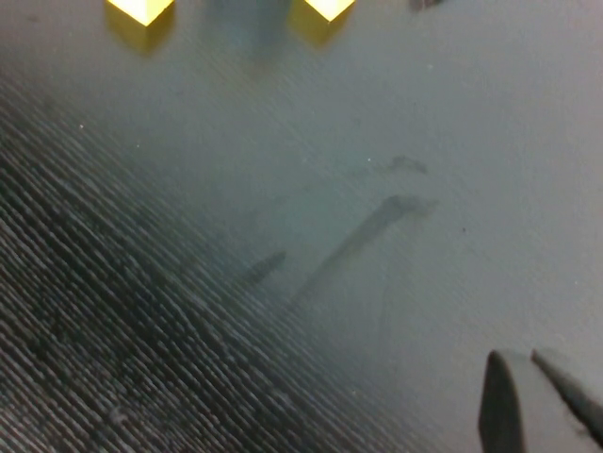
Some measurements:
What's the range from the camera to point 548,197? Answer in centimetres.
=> The camera is 39.1 centimetres from point 548,197.
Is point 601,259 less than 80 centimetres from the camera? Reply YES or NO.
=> YES
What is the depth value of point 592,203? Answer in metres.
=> It's about 0.399 metres away.
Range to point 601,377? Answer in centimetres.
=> Depth: 34.6 centimetres.
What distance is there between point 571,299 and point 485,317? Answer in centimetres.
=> Just about 6.6 centimetres.
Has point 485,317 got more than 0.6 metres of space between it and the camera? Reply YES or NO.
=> NO
